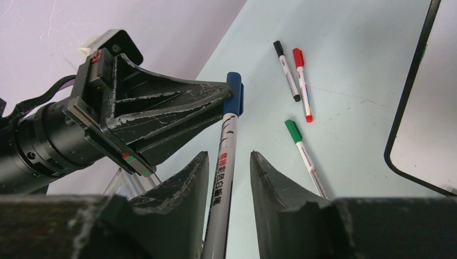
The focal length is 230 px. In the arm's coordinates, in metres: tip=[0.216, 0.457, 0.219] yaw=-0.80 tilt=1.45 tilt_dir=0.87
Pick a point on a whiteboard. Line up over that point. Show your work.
Whiteboard: at (422, 140)
Spot straight below the gripper: (328, 209)
Gap right in the picture ≈ 0.110 m
Gap up in the picture ≈ 0.037 m
Picture right, in the arm's axes = (cos(yaw), sin(yaw)) = (cos(-0.80), sin(-0.80)) = (0.697, -0.717)
Picture up, in the arm's axes = (-sin(yaw), cos(yaw)) = (0.717, 0.697)
Move = gap right × picture right + gap up × picture up = 0.110 × (0.697, -0.717) + 0.037 × (0.717, 0.697) = (0.103, -0.053) m
Target = tip + move = (0.216, 0.457) + (0.103, -0.053) = (0.319, 0.404) m
Distance to move = √(0.103² + (-0.053)²) = 0.116 m
Lined up already (within 0.02 m)? 0.116 ≥ 0.02, so no
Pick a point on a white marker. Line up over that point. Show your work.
White marker: at (297, 51)
Spot straight below the gripper: (328, 209)
Gap right in the picture ≈ 0.009 m (measured in the arm's xy plane; from this camera angle, the point appears left of the landing spot)
Gap up in the picture ≈ 0.256 m
Picture right, in the arm's axes = (cos(yaw), sin(yaw)) = (cos(-0.80), sin(-0.80)) = (0.697, -0.717)
Picture up, in the arm's axes = (-sin(yaw), cos(yaw)) = (0.717, 0.697)
Move = gap right × picture right + gap up × picture up = 0.009 × (0.697, -0.717) + 0.256 × (0.717, 0.697) = (0.190, 0.172) m
Target = tip + move = (0.216, 0.457) + (0.190, 0.172) = (0.406, 0.629) m
Distance to move = √(0.190² + 0.172²) = 0.256 m
Lined up already (within 0.02 m)? 0.256 ≥ 0.02, so no
